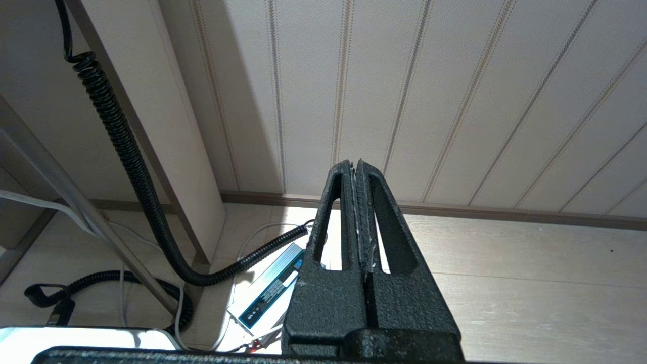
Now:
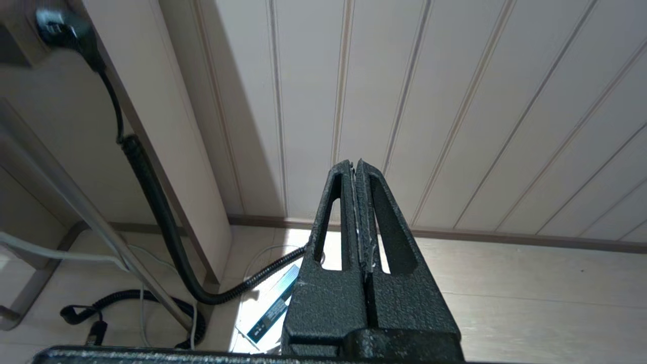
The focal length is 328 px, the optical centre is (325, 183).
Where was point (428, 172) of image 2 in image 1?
[443, 137]
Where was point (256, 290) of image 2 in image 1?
[250, 271]
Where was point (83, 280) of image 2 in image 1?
[58, 260]
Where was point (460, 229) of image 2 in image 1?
[475, 206]
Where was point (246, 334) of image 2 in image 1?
[239, 318]
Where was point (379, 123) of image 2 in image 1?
[389, 76]
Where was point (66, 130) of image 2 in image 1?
[31, 83]
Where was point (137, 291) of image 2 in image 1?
[118, 272]
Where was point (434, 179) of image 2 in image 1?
[449, 146]
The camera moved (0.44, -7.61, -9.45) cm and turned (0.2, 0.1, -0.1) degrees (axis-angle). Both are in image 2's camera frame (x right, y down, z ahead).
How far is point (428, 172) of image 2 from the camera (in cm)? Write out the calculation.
In image 1: (443, 137)
Lens distortion: small
Without the rotation = (443, 137) rotated by (-0.2, -0.1, 0.1) degrees = (442, 138)
Disparity in y = 138 - 172 = -34 px
Pixels from centre = 138 - 183 = -45 px
Depth = (focal length * move down - pixels from centre * move ahead) / disparity = (328 * (-7.61) - (-45) * (-9.45)) / (-34) = (-2496.08 - 425.25) / (-34) = -2921.33 / (-34) = 85.9 cm
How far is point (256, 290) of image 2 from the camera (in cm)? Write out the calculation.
In image 1: (250, 271)
Lens distortion: small
Without the rotation = (250, 271) rotated by (-0.2, -0.1, 0.1) degrees = (249, 272)
Disparity in y = 272 - 290 = -18 px
Pixels from centre = 272 - 183 = 89 px
Depth = (focal length * move down - pixels from centre * move ahead) / disparity = (328 * (-7.61) - 89 * (-9.45)) / (-18) = (-2496.08 - (-841.05)) / (-18) = -1655.03 / (-18) = 91.9 cm
